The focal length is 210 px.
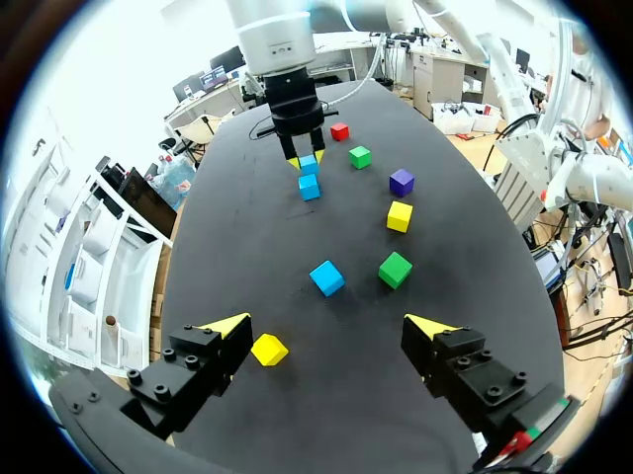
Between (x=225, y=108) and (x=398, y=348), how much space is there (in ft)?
10.803

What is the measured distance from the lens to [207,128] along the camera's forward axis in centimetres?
149.3

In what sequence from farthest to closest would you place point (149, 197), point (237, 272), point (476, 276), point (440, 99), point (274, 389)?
1. point (440, 99)
2. point (149, 197)
3. point (237, 272)
4. point (476, 276)
5. point (274, 389)

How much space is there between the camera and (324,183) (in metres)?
0.380

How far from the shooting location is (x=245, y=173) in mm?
456

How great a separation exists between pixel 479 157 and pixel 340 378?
1.955 m

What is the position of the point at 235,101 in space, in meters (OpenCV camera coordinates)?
(-1.276, -1.983, 2.242)

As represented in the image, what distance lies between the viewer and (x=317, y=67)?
208.3 centimetres

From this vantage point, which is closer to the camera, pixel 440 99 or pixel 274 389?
pixel 274 389

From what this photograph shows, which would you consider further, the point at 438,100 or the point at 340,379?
the point at 438,100

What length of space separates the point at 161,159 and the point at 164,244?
958mm

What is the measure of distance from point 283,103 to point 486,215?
36.5cm

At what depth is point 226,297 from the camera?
11.81 inches

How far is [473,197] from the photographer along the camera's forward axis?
0.987 ft

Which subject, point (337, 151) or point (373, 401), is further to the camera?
point (337, 151)

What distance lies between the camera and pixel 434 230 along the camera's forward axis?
28.7cm

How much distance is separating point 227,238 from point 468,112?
7.536 feet

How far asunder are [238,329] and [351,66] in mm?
2936

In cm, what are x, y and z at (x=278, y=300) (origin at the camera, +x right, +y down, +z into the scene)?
(-6.8, 8.4, 28.2)

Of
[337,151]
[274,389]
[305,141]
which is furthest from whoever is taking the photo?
[305,141]

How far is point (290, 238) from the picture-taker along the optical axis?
1.090ft

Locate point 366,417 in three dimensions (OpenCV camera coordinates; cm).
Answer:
(4.8, 21.1, 18.0)

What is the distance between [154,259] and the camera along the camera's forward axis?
1.276m
